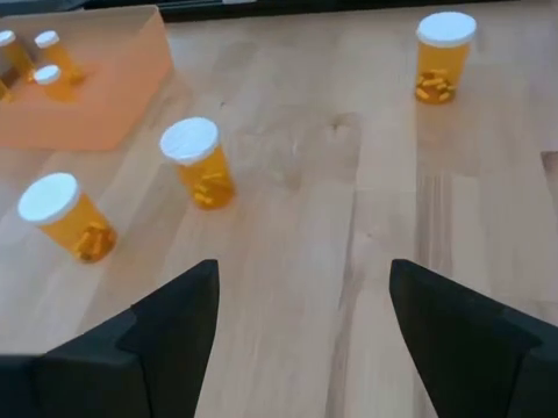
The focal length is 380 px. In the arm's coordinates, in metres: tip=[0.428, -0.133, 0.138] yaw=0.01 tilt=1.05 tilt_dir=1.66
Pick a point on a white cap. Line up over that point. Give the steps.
White cap: at (446, 29)
Spot straight below the gripper: (324, 399)
Gap right in the picture ≈ 0.128 m
Gap up in the picture ≈ 0.259 m
Picture right, in the arm's axes = (cos(yaw), sin(yaw)) = (cos(0.01), sin(0.01)) = (1.000, 0.010)
Picture up, in the arm's axes = (-sin(yaw), cos(yaw)) = (-0.010, 1.000)
Move = gap right · picture right + gap up · picture up = 0.128 · (1.000, 0.010) + 0.259 · (-0.010, 1.000) = (0.125, 0.260) m
Target = tip + move = (0.428, -0.133) + (0.125, 0.260) = (0.553, 0.127) m
Length of the move = √(0.125² + 0.260²) = 0.288 m
Lined up to begin with (within 0.02 m)? 0.288 ≥ 0.02, so no
